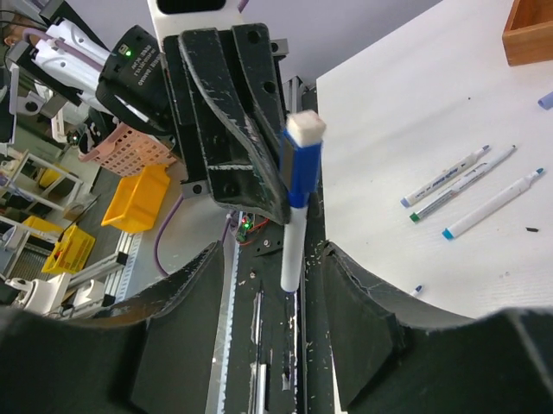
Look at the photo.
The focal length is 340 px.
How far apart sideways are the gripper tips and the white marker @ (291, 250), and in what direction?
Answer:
9 mm right.
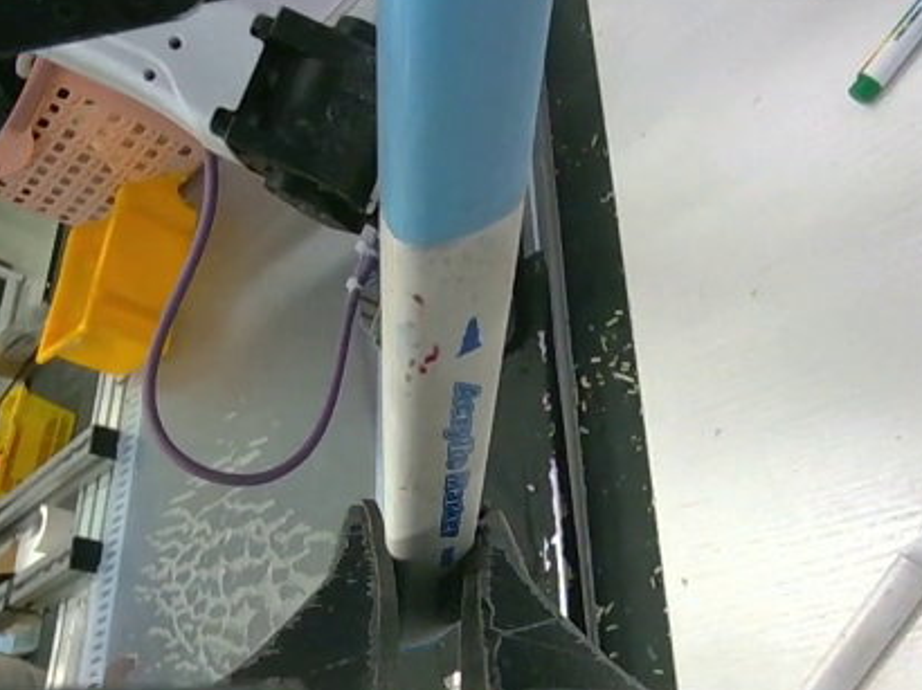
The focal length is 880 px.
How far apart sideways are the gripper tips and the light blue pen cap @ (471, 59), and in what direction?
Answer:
3 mm right.
